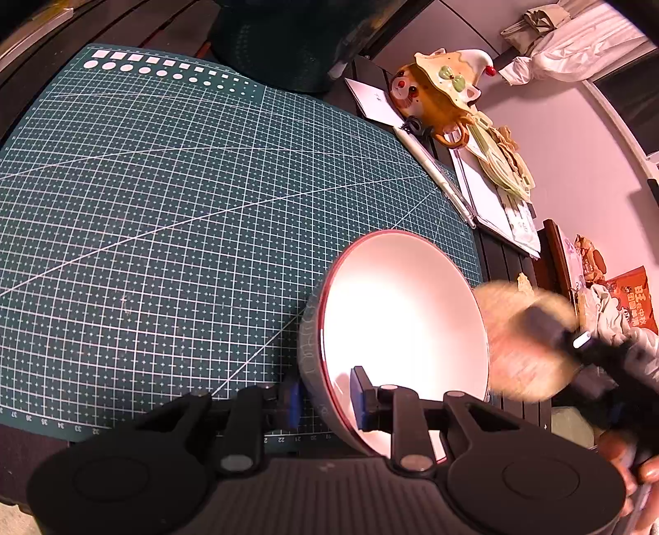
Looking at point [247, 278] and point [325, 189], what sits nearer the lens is point [247, 278].
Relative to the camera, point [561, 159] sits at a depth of 95.7 cm.
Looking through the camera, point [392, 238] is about 15.8 cm away.
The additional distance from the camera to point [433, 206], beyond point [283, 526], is 26.1 cm.
